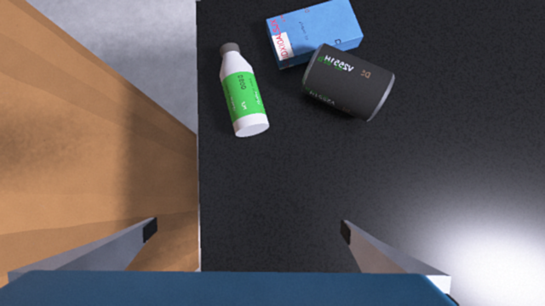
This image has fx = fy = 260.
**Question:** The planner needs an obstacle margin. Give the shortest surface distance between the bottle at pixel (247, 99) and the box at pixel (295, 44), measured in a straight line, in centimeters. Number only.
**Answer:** 4

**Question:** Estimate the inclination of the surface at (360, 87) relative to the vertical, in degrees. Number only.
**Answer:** 64

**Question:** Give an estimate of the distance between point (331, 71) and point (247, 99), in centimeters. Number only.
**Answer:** 12

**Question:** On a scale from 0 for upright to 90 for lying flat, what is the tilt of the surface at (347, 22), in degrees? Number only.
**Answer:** 90

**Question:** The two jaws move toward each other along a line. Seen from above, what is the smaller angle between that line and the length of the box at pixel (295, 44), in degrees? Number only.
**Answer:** 18

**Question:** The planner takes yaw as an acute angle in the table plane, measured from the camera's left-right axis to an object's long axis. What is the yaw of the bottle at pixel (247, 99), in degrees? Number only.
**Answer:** 74

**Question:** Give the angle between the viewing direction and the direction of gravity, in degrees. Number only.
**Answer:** 11

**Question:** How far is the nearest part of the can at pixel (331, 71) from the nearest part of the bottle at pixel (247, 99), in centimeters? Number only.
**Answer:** 6

